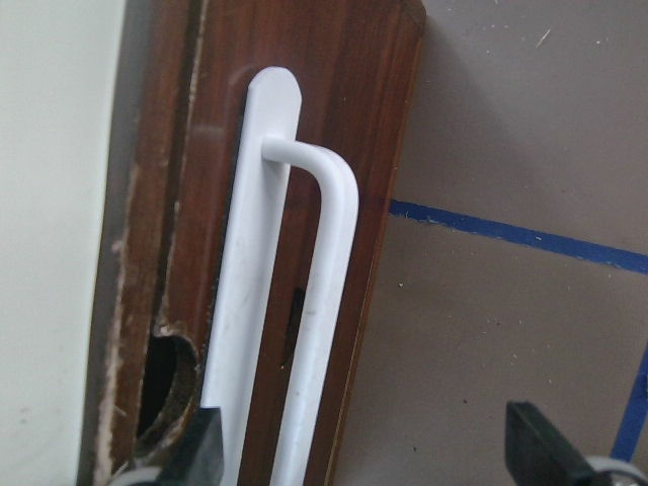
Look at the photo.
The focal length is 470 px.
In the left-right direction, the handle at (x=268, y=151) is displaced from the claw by 30 mm left.
